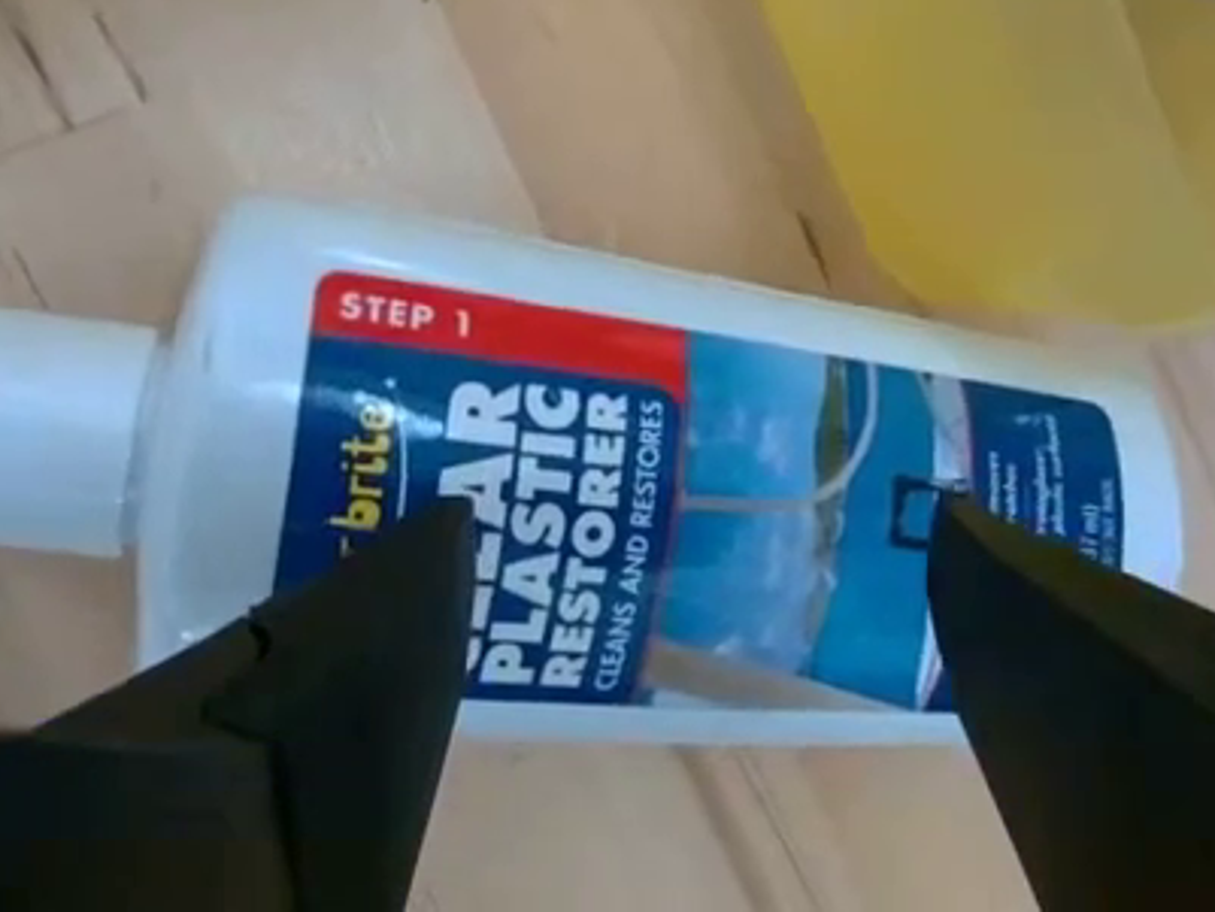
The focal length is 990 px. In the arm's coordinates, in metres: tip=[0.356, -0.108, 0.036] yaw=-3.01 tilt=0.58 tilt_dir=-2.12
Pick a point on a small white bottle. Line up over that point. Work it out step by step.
Small white bottle: pixel (552, 507)
Spot straight below the gripper: (652, 529)
Gap right in the picture: about -0.013 m
Gap up in the picture: about 0.003 m
Picture right, in the arm's axes = (cos(yaw), sin(yaw)) = (cos(-3.01), sin(-3.01)) = (-0.991, -0.131)
Picture up, in the arm's axes = (-sin(yaw), cos(yaw)) = (0.131, -0.991)
Move = gap right * picture right + gap up * picture up = -0.013 * (-0.991, -0.131) + 0.003 * (0.131, -0.991) = (0.013, -0.001) m
Target = tip + move = (0.356, -0.108) + (0.013, -0.001) = (0.369, -0.109) m
Length of the move = sqrt(0.013^2 + (-0.001)^2) = 0.013 m
Already lined up (within 0.02 m)? 0.013 < 0.02, so yes
